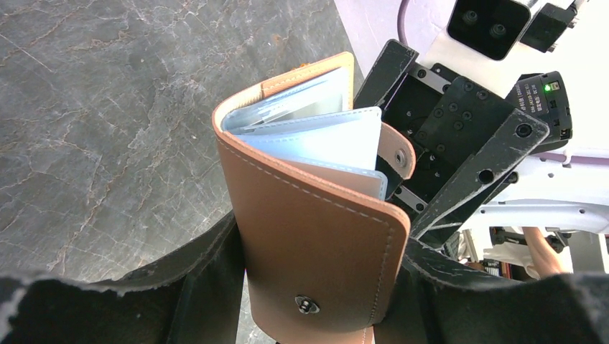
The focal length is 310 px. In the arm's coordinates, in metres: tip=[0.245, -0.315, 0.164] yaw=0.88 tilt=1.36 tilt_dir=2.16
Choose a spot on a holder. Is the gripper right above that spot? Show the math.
Holder: pixel (317, 237)
Where the gripper would land: (145, 237)
Offset right in the image ≈ -0.042 m (measured parallel to the ground, though from here the point appears right of the landing spot)
Offset up in the image ≈ -0.020 m
Image right, in the arm's axes = (cos(yaw), sin(yaw)) = (cos(0.88), sin(0.88)) = (0.637, 0.771)
Image up, in the arm's axes = (-sin(yaw), cos(yaw)) = (-0.771, 0.637)
Move = offset right × image right + offset up × image up = -0.042 × (0.637, 0.771) + (-0.020) × (-0.771, 0.637) = (-0.011, -0.045) m
Target = tip + move = (0.245, -0.315) + (-0.011, -0.045) = (0.234, -0.360) m
Distance to move = √((-0.011)² + (-0.045)²) = 0.046 m
Lined up (within 0.02 m)? 0.046 ≥ 0.02, so no
